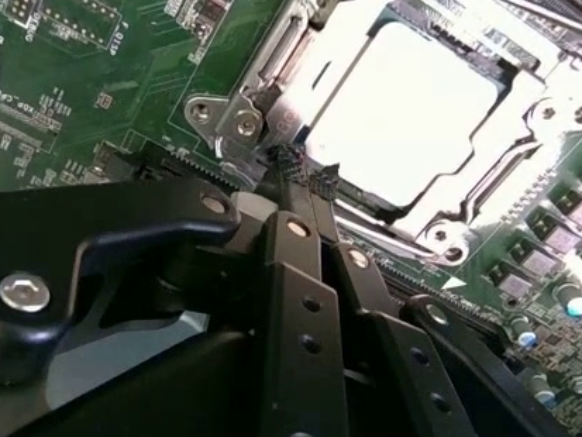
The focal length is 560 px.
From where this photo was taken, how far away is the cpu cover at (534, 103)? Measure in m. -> 0.158 m.
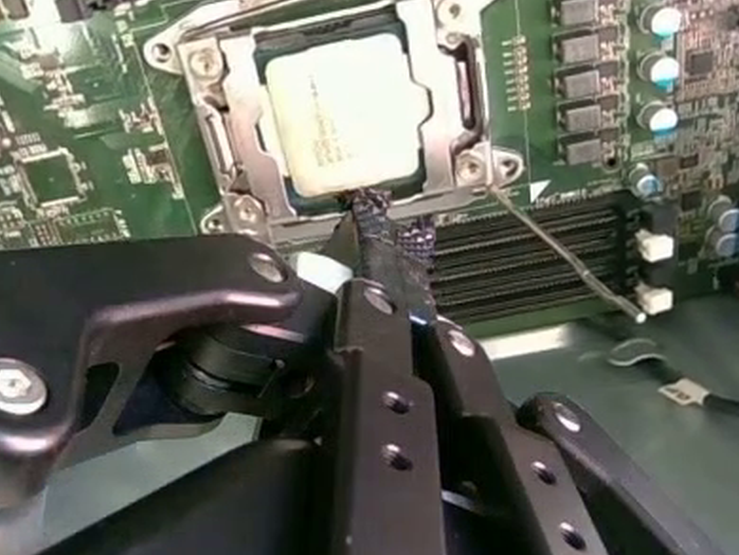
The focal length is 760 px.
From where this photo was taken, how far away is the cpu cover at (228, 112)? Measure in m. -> 0.216 m.
